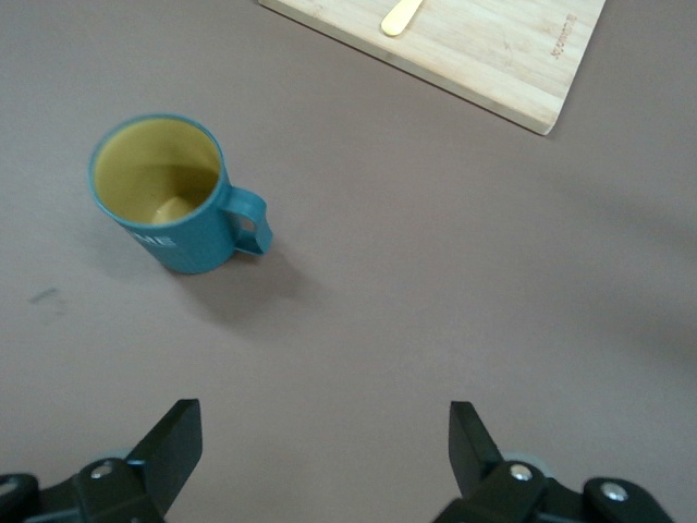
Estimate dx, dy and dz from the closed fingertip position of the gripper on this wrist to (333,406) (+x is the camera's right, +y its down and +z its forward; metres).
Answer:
(-0.003, 0.043, 0.151)

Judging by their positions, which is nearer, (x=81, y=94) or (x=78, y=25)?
(x=81, y=94)

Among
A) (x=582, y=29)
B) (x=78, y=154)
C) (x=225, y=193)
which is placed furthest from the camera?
(x=582, y=29)

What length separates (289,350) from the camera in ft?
1.07

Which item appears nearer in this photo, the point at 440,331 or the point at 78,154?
the point at 440,331

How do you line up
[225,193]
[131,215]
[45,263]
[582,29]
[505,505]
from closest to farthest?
[505,505] → [225,193] → [131,215] → [45,263] → [582,29]

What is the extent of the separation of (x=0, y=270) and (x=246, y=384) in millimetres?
214

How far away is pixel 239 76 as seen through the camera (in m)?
0.41

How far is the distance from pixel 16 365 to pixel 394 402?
279 mm

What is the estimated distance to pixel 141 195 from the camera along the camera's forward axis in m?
0.32

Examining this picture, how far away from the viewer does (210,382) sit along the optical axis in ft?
1.03

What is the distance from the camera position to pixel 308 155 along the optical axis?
387 millimetres

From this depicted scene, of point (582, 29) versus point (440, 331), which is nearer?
point (440, 331)

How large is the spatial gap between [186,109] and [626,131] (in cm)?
44.0

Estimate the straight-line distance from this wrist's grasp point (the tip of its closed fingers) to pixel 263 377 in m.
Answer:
0.17

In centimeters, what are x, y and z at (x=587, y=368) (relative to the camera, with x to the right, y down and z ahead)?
(19.3, 8.4, 34.3)

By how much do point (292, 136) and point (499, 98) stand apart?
204 millimetres

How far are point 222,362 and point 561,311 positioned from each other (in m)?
0.28

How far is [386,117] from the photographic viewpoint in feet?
1.34

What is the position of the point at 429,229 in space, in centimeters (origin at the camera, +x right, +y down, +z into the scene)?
(6.9, -3.2, 37.3)

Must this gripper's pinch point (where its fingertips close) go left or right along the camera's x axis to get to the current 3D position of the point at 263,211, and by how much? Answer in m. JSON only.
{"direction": "left", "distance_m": 0.049}

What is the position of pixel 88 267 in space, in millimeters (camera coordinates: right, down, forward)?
(-210, 1, 335)

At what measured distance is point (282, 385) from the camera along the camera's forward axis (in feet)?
1.04

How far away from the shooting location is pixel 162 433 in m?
0.13

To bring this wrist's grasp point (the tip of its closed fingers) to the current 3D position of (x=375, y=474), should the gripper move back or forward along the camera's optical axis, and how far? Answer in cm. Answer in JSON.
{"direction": "forward", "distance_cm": 13.8}

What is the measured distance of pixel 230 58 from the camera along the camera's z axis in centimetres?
41.7

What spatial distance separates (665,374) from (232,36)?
0.51m
